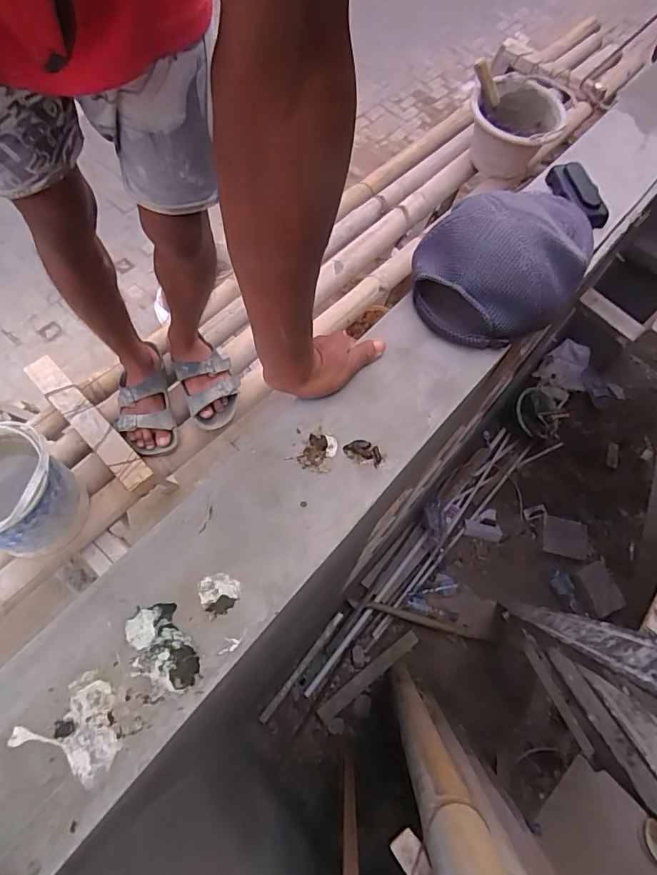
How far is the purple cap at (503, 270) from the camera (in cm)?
52.9
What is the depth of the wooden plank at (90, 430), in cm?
99.2
